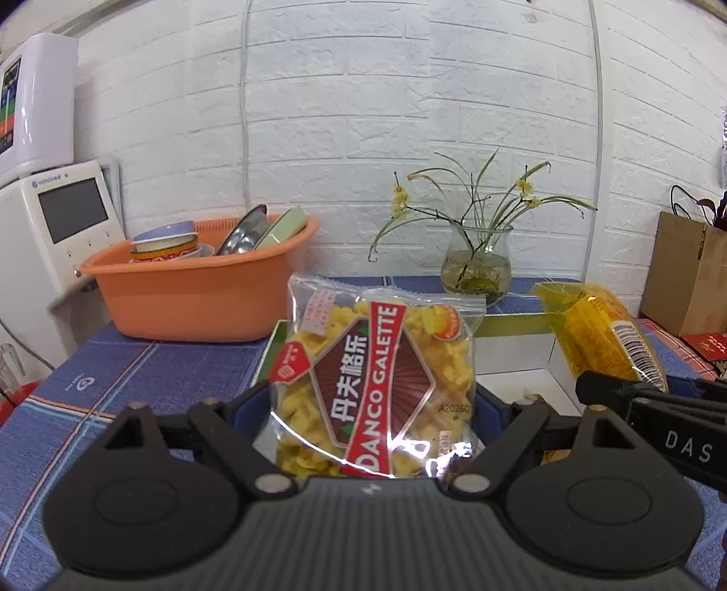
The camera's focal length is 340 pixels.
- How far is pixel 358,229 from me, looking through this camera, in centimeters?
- 58.1 centimeters
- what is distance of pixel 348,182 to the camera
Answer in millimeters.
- 548 millimeters
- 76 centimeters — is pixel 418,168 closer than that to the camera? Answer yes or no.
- Yes
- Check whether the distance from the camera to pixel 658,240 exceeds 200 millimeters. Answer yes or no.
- Yes
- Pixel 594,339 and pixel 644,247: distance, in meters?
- 0.677 meters
